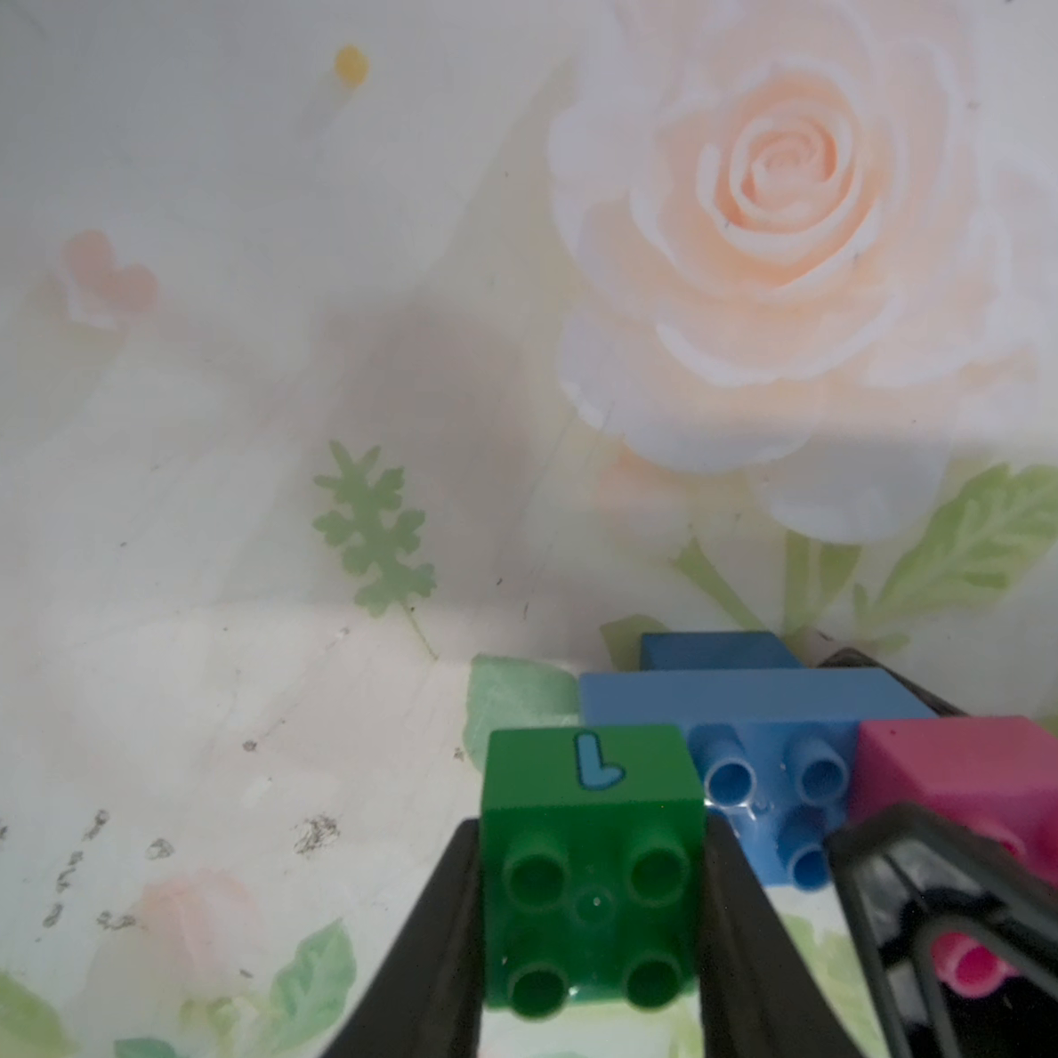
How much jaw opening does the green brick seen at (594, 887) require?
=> About 3.0 centimeters
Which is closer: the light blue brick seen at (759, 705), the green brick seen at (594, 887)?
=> The green brick
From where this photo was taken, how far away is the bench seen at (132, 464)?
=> About 12.6 centimeters
